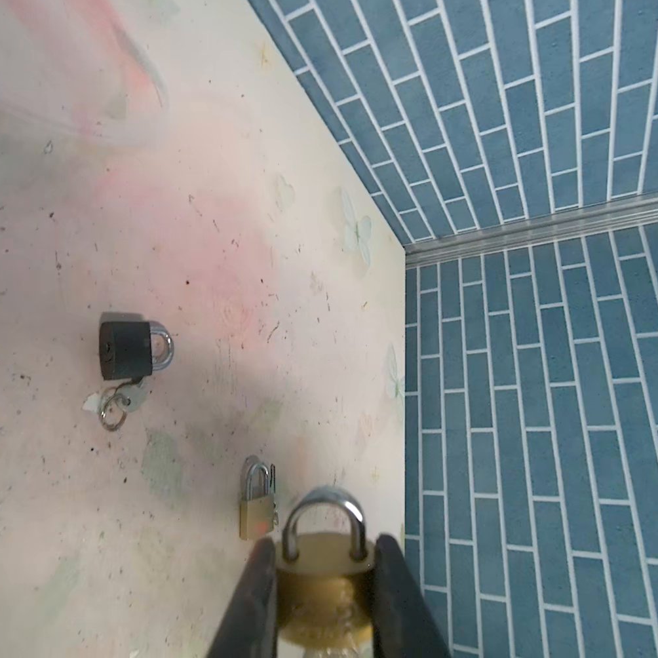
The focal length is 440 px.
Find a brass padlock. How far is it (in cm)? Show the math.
Location: (322, 561)
Edges: (276, 568), (373, 568)
Apparent size = 373 - 276 = 97 px
Physical size ~ 1.9 cm
Distance = focal length * physical size / apparent size = 440 * 1.9 / 97 = 8.6 cm
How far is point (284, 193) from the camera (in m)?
0.466
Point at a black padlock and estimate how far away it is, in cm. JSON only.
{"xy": [126, 348], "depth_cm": 26.1}
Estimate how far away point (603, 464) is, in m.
0.615
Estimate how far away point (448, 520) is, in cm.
68.6
